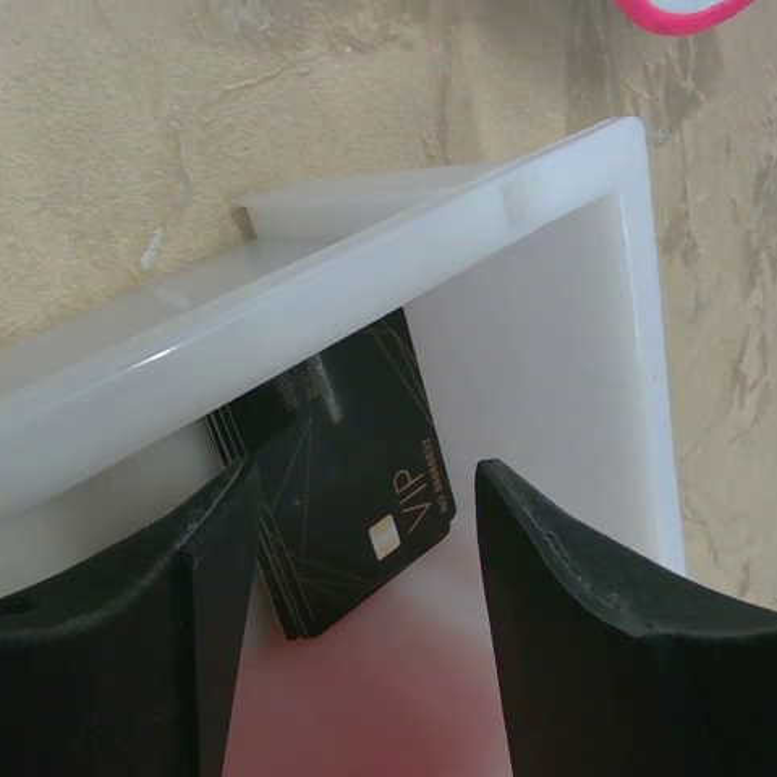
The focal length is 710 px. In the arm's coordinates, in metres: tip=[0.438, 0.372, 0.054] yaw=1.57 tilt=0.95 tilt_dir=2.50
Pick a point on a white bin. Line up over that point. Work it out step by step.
White bin: at (161, 356)
Where the gripper would land: (300, 448)
Error right in the picture ≈ -0.061 m
Error up in the picture ≈ 0.033 m
Picture right, in the arm's axes = (cos(yaw), sin(yaw)) = (cos(1.57), sin(1.57)) = (0.001, 1.000)
Picture up, in the arm's axes = (-sin(yaw), cos(yaw)) = (-1.000, 0.001)
Move = error right · picture right + error up · picture up = -0.061 · (0.001, 1.000) + 0.033 · (-1.000, 0.001) = (-0.033, -0.061) m
Target = tip + move = (0.438, 0.372) + (-0.033, -0.061) = (0.405, 0.311) m
Distance to move = √((-0.033)² + (-0.061)²) = 0.069 m
Already lined up (within 0.02 m)? 0.069 ≥ 0.02, so no
